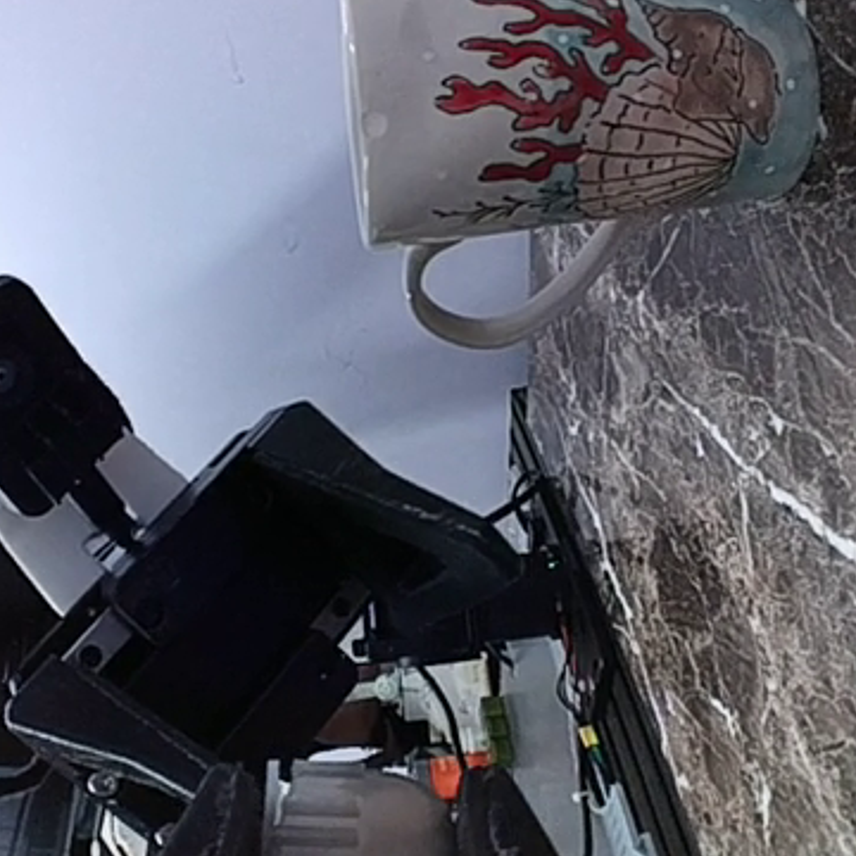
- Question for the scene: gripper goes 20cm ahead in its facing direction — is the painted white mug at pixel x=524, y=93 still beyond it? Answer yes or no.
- No.
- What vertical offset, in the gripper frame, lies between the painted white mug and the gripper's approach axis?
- According to the wrist camera, the painted white mug sits relative to the claw's center line at 7.0cm up.
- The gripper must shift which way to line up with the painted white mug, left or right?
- Aligning the TCP with the painted white mug requires a shift to the right.
